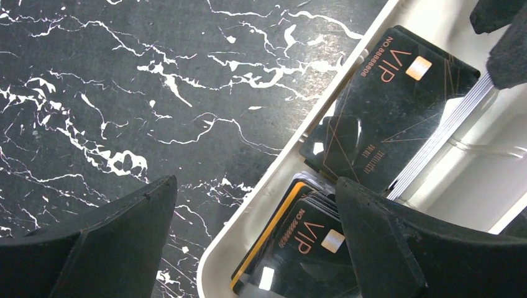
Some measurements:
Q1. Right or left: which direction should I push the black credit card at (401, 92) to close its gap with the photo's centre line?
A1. Left.

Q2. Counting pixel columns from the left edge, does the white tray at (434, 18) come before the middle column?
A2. No.

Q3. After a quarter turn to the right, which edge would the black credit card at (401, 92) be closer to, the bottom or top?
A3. Bottom.

